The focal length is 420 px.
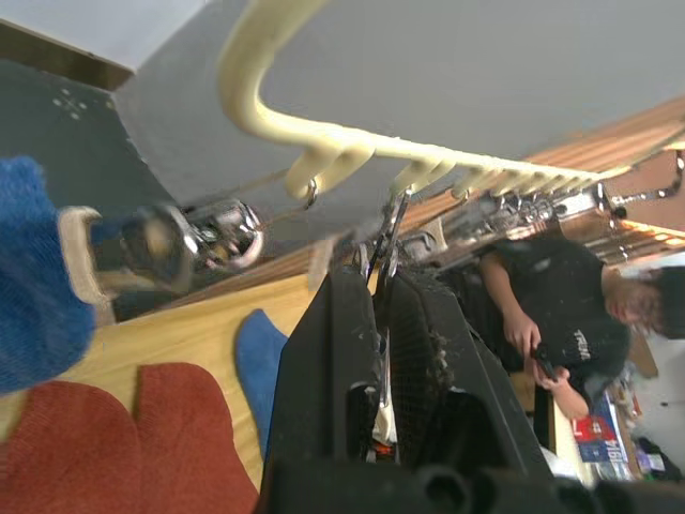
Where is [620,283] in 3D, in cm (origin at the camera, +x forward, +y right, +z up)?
(103.1, 69.1, -5.3)

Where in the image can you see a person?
[557,311]

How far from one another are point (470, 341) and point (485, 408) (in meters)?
0.012

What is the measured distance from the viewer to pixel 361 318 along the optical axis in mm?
73

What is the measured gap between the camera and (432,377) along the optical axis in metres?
0.064

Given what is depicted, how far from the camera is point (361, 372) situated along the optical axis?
6.3cm

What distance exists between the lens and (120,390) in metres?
0.270

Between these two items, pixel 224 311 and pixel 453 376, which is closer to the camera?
pixel 453 376

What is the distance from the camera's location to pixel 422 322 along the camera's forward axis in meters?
0.072

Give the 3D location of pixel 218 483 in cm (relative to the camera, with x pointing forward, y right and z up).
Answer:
(29.3, -8.6, -15.5)

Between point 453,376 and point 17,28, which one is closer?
point 453,376

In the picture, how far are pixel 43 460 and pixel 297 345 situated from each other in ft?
0.757

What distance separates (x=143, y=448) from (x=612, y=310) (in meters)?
1.125

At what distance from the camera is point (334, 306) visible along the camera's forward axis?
2.97 inches

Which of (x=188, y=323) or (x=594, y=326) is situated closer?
(x=188, y=323)

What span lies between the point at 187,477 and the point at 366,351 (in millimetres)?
271

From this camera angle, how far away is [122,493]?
24.0cm

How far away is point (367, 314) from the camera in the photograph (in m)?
0.074
